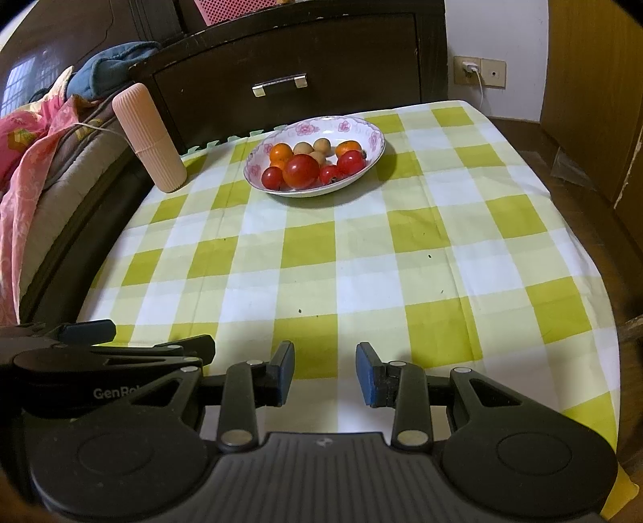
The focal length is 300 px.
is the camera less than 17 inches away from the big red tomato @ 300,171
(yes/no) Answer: Yes.
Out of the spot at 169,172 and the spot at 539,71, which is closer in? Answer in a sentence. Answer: The spot at 169,172 is nearer the lens.
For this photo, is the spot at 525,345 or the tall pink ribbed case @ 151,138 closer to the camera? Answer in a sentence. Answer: The spot at 525,345 is closer.
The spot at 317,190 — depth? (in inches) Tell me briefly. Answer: About 11.7 inches.
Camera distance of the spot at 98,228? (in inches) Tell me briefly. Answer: Depth: 14.3 inches.
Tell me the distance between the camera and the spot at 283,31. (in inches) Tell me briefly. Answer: Estimated at 13.1 inches.
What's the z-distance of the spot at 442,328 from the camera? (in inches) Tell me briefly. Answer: Maybe 8.6 inches.
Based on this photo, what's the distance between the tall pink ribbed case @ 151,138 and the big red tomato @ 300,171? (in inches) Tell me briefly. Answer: ~9.3 inches
